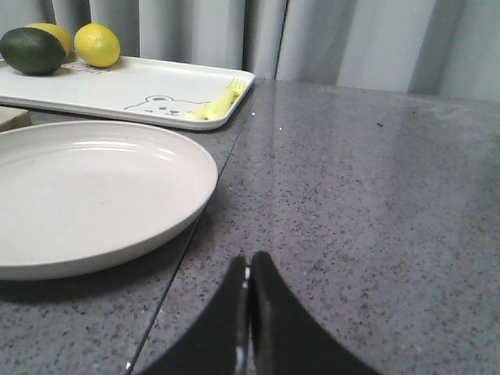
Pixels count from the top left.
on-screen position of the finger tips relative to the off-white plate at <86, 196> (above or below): below
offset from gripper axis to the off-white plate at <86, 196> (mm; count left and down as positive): (+123, +42)
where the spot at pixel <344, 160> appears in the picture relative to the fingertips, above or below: above
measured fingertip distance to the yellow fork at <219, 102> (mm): 380
